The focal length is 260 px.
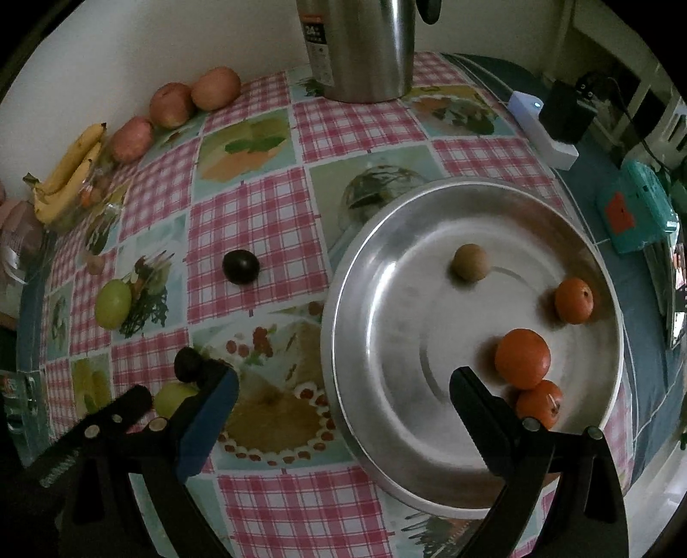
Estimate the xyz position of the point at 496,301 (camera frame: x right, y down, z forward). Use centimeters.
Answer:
(11.3, 0.5, 17.0)

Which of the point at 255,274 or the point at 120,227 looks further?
the point at 120,227

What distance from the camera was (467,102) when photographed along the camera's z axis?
0.758 feet

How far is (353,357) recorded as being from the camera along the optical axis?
15.4 centimetres

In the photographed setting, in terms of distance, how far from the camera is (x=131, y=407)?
0.10 meters

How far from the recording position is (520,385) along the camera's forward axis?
0.13 metres

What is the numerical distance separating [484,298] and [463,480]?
12.8 centimetres

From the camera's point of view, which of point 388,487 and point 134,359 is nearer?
point 388,487

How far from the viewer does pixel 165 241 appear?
21.9cm

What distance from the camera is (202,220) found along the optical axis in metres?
0.22

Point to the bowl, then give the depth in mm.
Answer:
(364, 309), 168 mm

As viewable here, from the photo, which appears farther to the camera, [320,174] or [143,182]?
[143,182]

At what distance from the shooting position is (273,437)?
0.529 ft

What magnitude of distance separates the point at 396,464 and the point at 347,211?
0.599 ft

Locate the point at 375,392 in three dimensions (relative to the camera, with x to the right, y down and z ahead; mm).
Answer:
(21, 62, 158)

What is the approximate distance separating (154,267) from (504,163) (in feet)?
1.19

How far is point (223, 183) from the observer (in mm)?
226

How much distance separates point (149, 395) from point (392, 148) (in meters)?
0.28
